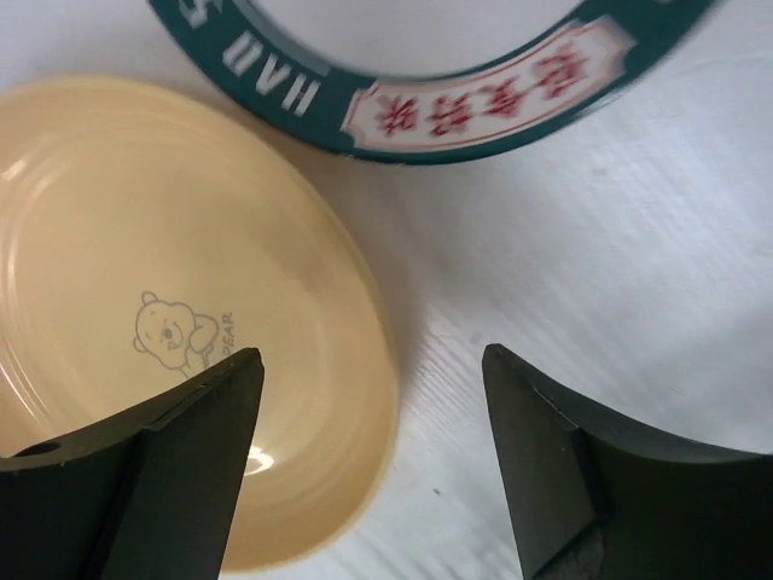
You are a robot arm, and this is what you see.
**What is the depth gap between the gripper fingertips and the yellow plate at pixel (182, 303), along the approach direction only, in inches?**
1.5 in

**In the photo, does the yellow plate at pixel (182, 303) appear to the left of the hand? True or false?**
True

